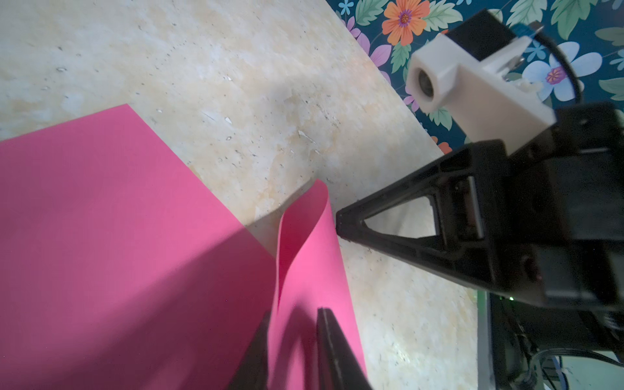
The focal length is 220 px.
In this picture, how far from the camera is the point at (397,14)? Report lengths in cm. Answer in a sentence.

The z-distance from the camera to the point at (397,14) is 46.1 cm.

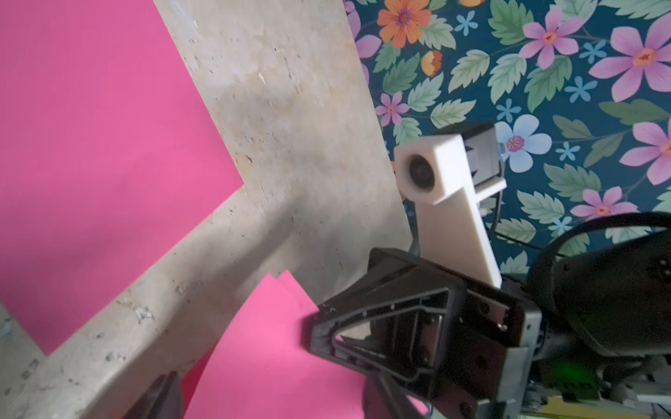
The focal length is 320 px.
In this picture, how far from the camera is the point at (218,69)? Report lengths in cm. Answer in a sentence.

The z-distance from the camera to the point at (218,69) is 22.0 cm.

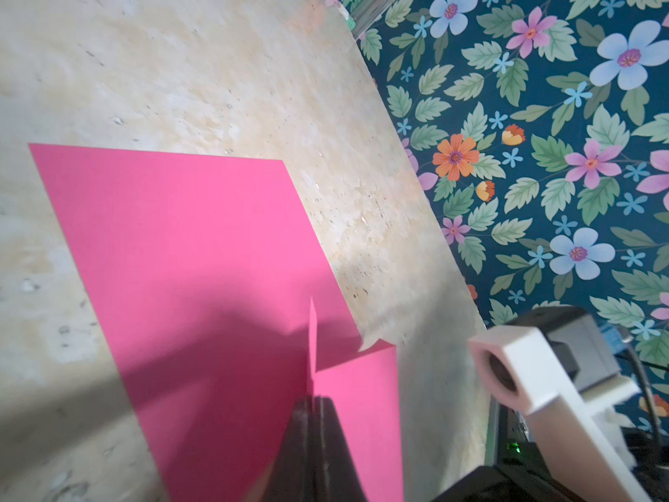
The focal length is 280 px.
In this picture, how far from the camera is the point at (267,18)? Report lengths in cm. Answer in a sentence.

The z-distance from the camera to the point at (267,18) is 29.4 cm.

